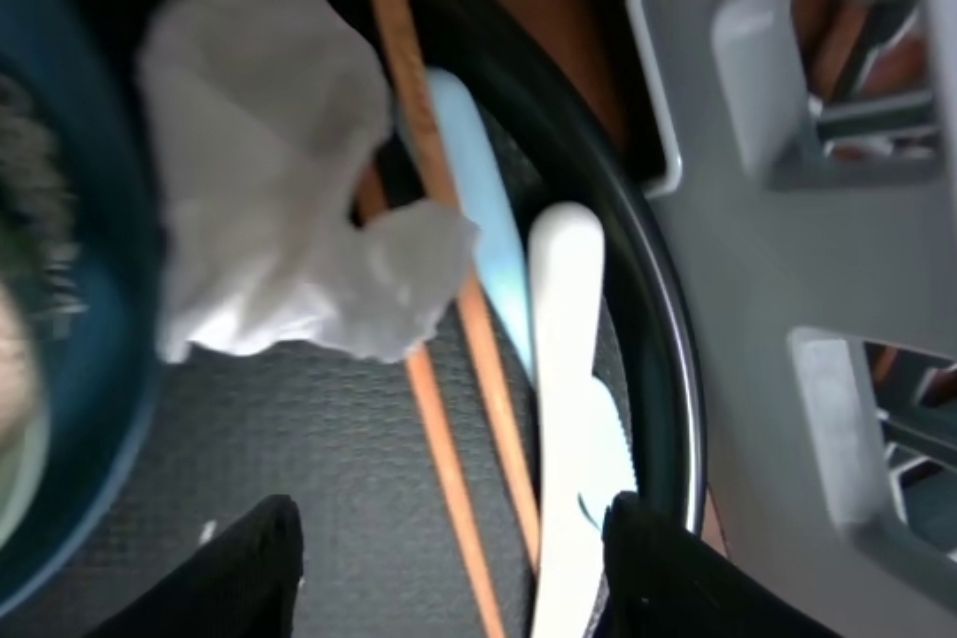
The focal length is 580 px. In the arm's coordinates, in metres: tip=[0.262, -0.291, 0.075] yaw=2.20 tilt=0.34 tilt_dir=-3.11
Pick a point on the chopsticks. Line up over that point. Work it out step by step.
Chopsticks: pixel (435, 420)
Spot straight below the gripper: (399, 387)
Error right in the picture ~ 0.010 m
Error up in the picture ~ -0.010 m
Picture right, in the arm's axes = (cos(yaw), sin(yaw)) = (cos(2.20), sin(2.20)) = (-0.589, 0.808)
Picture up, in the arm's axes = (-sin(yaw), cos(yaw)) = (-0.808, -0.589)
Move = error right * picture right + error up * picture up = 0.010 * (-0.589, 0.808) + (-0.010) * (-0.808, -0.589) = (0.002, 0.014) m
Goal = tip + move = (0.262, -0.291) + (0.002, 0.014) = (0.264, -0.277) m
Length of the move = sqrt(0.002**2 + 0.014**2) = 0.014 m
Lined up to begin with (within 0.02 m)? 0.014 < 0.02, so yes
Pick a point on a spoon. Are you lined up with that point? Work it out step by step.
Spoon: pixel (566, 355)
Spot straight below the gripper: (399, 387)
Error right in the picture ~ 0.047 m
Error up in the picture ~ 0.012 m
Picture right, in the arm's axes = (cos(yaw), sin(yaw)) = (cos(2.20), sin(2.20)) = (-0.589, 0.808)
Picture up, in the arm's axes = (-sin(yaw), cos(yaw)) = (-0.808, -0.589)
Move = error right * picture right + error up * picture up = 0.047 * (-0.589, 0.808) + 0.012 * (-0.808, -0.589) = (-0.037, 0.031) m
Goal = tip + move = (0.262, -0.291) + (-0.037, 0.031) = (0.225, -0.260) m
Length of the move = sqrt((-0.037)**2 + 0.031**2) = 0.048 m
Lined up (within 0.02 m)? 0.048 >= 0.02, so no
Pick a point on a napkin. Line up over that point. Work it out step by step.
Napkin: pixel (282, 195)
Spot straight below the gripper: (399, 387)
Error right in the picture ~ -0.029 m
Error up in the picture ~ 0.054 m
Picture right, in the arm's axes = (cos(yaw), sin(yaw)) = (cos(2.20), sin(2.20)) = (-0.589, 0.808)
Picture up, in the arm's axes = (-sin(yaw), cos(yaw)) = (-0.808, -0.589)
Move = error right * picture right + error up * picture up = -0.029 * (-0.589, 0.808) + 0.054 * (-0.808, -0.589) = (-0.027, -0.055) m
Goal = tip + move = (0.262, -0.291) + (-0.027, -0.055) = (0.235, -0.346) m
Length of the move = sqrt((-0.027)**2 + (-0.055)**2) = 0.061 m
Lined up to begin with (within 0.02 m)? 0.061 >= 0.02, so no
